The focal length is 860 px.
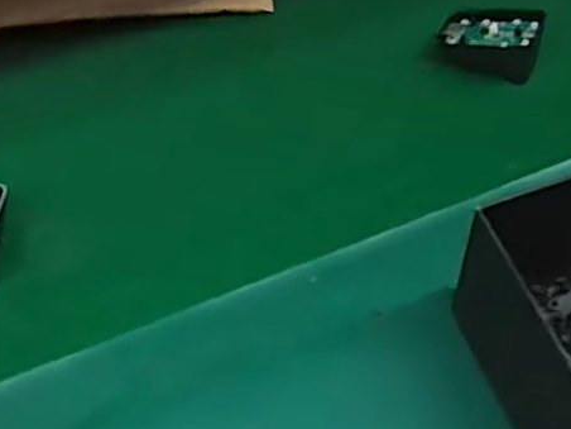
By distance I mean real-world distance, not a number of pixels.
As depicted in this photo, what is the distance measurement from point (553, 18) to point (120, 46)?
32.6 centimetres

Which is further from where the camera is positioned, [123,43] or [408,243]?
[123,43]

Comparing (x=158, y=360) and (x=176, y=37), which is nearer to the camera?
(x=158, y=360)

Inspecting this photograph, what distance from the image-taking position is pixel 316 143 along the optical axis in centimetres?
58.2

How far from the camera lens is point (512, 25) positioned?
59.6cm

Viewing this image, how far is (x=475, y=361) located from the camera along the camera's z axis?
43.9 centimetres

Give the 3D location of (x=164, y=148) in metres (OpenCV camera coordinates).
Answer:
(-0.084, -0.046, 0.600)

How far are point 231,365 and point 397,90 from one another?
0.244 meters

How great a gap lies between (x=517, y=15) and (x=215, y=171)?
239mm

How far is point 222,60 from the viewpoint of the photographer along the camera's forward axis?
634 mm

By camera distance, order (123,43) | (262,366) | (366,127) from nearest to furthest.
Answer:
1. (262,366)
2. (366,127)
3. (123,43)

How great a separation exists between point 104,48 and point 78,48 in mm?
20

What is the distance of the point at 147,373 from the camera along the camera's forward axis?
44.8 centimetres

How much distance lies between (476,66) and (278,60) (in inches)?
5.59

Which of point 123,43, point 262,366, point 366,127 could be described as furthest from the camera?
point 123,43

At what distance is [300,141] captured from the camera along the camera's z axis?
0.586 meters

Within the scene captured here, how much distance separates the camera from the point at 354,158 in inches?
22.38

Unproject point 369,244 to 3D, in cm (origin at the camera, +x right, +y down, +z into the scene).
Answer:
(4.8, 1.7, 49.0)

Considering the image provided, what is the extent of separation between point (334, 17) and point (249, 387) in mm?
321

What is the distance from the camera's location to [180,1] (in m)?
0.665

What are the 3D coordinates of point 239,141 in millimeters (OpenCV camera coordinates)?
(-32, -51, 596)

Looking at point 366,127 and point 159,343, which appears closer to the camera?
point 159,343

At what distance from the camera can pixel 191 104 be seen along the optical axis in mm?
617
